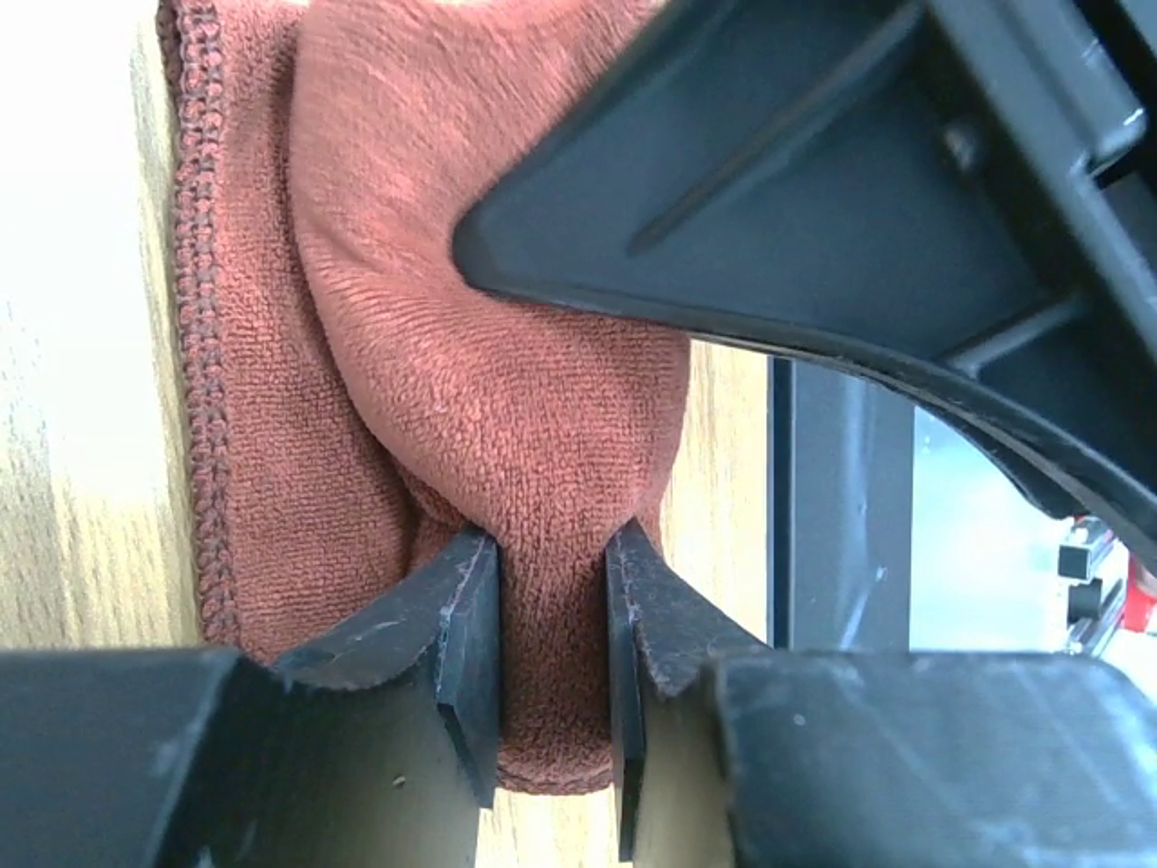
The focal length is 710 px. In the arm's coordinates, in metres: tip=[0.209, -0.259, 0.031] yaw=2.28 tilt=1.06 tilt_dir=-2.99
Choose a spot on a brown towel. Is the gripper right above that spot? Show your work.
Brown towel: pixel (380, 405)
Spot straight below the gripper: (479, 507)
Gap right in the image ≈ -0.036 m
Gap up in the image ≈ 0.024 m
Image right, in the arm's axes = (cos(yaw), sin(yaw)) = (cos(2.28), sin(2.28)) = (-0.651, 0.759)
Image up, in the arm's axes = (-sin(yaw), cos(yaw)) = (-0.759, -0.651)
Move = gap right × image right + gap up × image up = -0.036 × (-0.651, 0.759) + 0.024 × (-0.759, -0.651) = (0.005, -0.043) m
Target = tip + move = (0.209, -0.259) + (0.005, -0.043) = (0.214, -0.302) m
Length of the move = √(0.005² + (-0.043)²) = 0.043 m
Lined up (within 0.02 m)? 0.043 ≥ 0.02, so no
